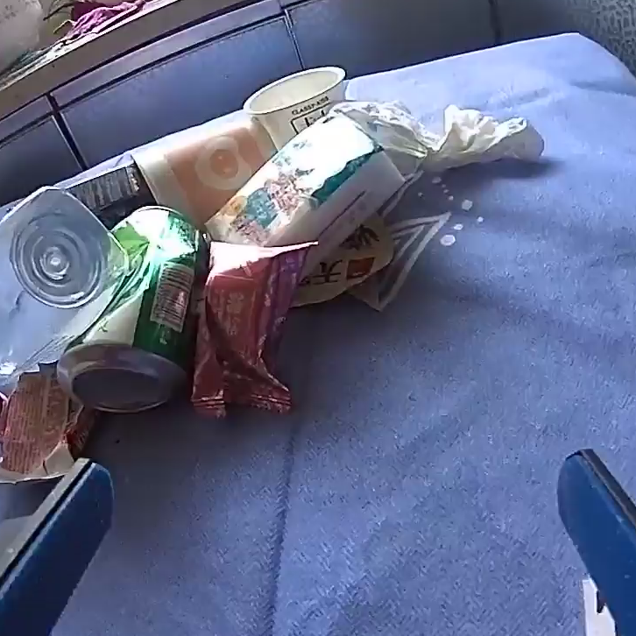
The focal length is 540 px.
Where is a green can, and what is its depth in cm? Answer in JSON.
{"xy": [130, 364], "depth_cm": 22.9}
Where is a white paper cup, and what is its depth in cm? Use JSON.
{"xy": [290, 103], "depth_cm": 31.2}
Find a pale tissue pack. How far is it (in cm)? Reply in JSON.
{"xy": [334, 174], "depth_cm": 25.1}
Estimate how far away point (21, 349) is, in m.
0.257
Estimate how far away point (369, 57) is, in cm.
81.5
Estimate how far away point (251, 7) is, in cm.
71.1
